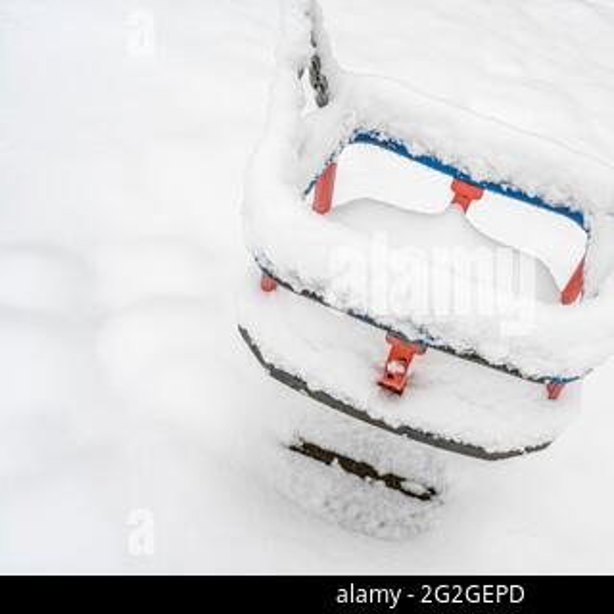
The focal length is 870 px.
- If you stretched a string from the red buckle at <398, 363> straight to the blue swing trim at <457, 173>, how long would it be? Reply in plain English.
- Roughly 255 millimetres.
